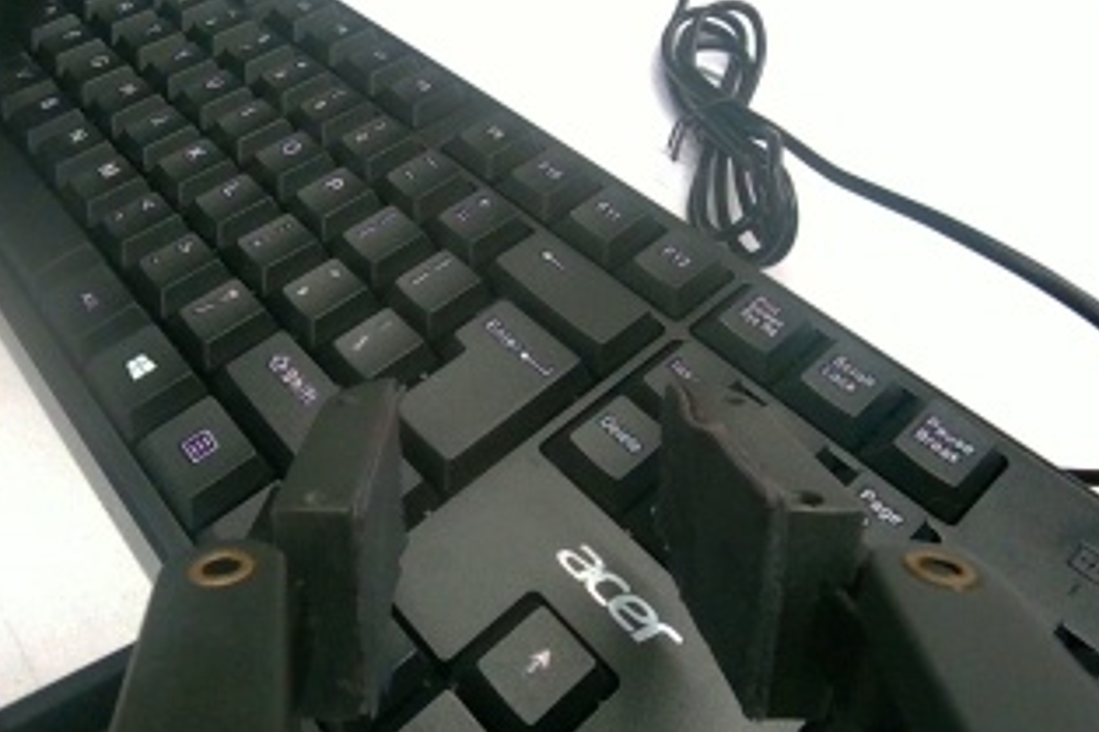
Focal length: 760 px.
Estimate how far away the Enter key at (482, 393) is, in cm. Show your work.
Real span ~ 2.0 cm
Endpoints: (453, 358), (520, 439)
Span in pixels = sqrt((520 - 453)**2 + (439 - 358)**2) = 105 px
Depth = focal length * real span / span in pixels = 760 * 2.0 / 105 = 14.5 cm
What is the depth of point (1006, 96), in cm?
23.6
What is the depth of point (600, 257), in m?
0.16
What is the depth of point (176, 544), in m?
0.13
